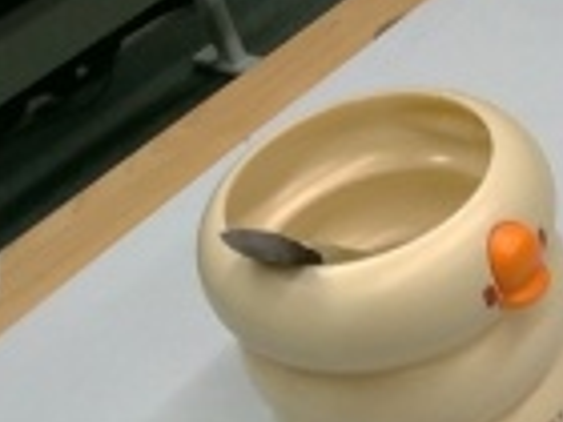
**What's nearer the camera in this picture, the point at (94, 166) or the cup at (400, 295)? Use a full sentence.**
Depth-wise, of the point at (94, 166) and the cup at (400, 295), the nearer is the cup at (400, 295).

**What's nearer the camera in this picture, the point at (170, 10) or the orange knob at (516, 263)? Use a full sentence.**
Depth-wise, of the point at (170, 10) and the orange knob at (516, 263), the nearer is the orange knob at (516, 263).

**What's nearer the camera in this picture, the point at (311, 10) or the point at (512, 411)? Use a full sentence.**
Depth-wise, of the point at (311, 10) and the point at (512, 411), the nearer is the point at (512, 411).

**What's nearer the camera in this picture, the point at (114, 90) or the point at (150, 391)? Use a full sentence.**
Depth-wise, of the point at (114, 90) and the point at (150, 391), the nearer is the point at (150, 391).

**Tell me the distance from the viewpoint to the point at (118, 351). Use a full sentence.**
Seen from the camera, the point at (118, 351) lies at a depth of 0.378 metres.

